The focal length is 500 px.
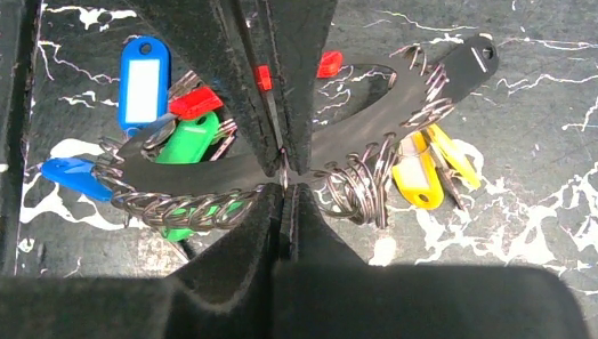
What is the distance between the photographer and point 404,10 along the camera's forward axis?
0.239 metres

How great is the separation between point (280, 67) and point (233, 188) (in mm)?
66

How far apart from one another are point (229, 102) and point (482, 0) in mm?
178

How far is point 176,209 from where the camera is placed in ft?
0.557

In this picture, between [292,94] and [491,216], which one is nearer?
[292,94]

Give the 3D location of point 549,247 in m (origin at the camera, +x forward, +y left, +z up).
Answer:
(0.238, -0.121, -0.037)

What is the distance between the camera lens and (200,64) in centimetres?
10.6

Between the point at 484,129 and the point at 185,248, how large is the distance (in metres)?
0.153

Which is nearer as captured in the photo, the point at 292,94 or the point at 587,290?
the point at 292,94

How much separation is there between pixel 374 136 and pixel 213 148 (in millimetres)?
73

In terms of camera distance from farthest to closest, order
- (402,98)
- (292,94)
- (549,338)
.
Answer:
(402,98)
(292,94)
(549,338)

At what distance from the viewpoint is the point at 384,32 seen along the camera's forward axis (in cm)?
23.8

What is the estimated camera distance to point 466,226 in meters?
0.237

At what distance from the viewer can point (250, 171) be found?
0.551 feet

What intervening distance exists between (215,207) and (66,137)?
0.106 m

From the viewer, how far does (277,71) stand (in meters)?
0.111

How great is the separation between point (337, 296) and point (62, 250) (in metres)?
0.227

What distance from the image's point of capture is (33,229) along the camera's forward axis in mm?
229

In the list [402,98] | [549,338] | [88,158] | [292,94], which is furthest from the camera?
[88,158]

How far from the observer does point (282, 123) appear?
5.15 inches

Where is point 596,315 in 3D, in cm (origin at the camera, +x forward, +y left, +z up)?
(23.7, -14.3, -7.0)

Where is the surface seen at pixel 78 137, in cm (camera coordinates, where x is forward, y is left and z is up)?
(23.1, 10.2, 1.5)

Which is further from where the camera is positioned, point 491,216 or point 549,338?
point 491,216
